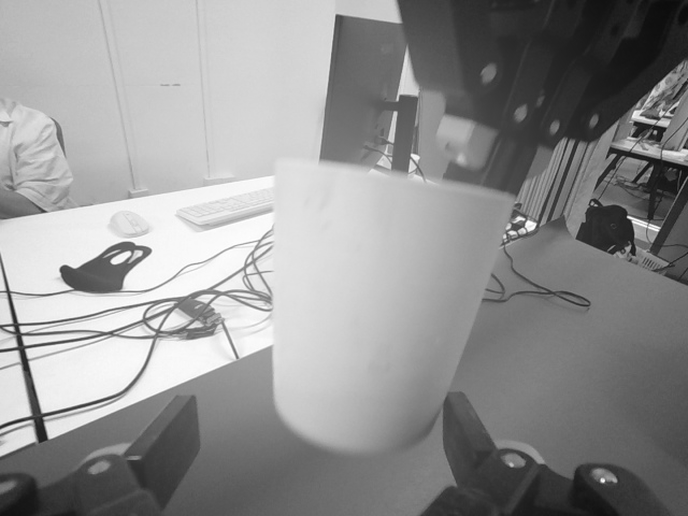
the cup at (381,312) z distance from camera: 4.1 inches
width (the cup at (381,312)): 2.3 inches
